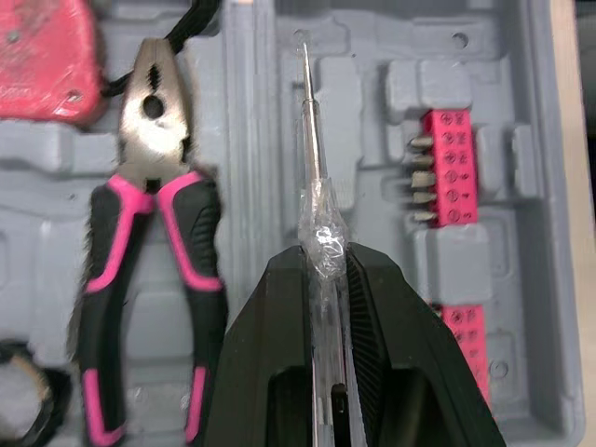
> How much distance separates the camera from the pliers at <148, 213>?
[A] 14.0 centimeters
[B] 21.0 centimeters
[A]
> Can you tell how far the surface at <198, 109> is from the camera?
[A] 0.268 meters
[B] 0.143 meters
[B]
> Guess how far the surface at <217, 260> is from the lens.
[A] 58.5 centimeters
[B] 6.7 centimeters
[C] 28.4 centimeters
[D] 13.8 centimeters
[D]
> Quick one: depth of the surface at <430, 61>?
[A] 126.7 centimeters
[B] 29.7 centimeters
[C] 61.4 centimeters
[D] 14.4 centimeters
[D]
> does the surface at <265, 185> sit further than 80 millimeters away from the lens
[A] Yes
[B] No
[A]
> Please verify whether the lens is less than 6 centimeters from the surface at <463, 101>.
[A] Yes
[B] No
[B]
